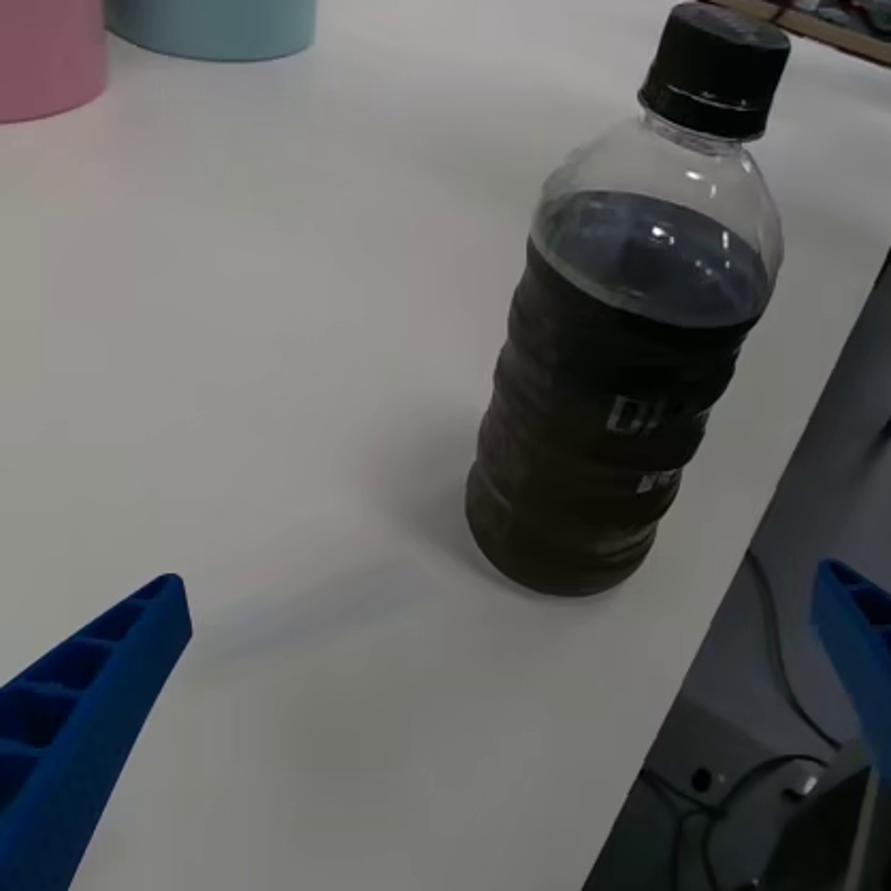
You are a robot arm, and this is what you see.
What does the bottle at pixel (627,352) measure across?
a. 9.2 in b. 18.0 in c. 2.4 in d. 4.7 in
c. 2.4 in
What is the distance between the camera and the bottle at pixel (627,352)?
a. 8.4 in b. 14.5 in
a. 8.4 in
